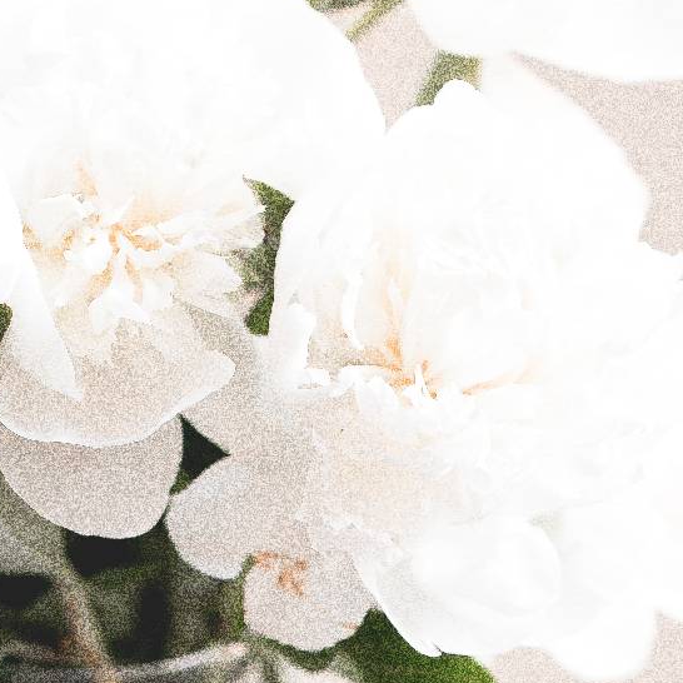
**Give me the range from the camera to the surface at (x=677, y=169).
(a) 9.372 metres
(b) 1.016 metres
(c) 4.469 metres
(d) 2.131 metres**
(b) 1.016 metres

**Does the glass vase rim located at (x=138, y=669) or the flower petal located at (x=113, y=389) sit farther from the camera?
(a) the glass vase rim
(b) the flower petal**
(a) the glass vase rim

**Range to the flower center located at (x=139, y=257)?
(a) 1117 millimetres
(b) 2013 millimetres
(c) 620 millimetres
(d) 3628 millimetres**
(c) 620 millimetres

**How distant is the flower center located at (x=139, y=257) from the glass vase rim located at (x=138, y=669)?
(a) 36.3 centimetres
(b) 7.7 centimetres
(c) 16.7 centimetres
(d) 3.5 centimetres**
(c) 16.7 centimetres

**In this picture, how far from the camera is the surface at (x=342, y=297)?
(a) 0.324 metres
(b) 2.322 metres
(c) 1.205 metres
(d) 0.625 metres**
(d) 0.625 metres

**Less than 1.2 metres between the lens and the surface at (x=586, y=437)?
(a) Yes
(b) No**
(a) Yes

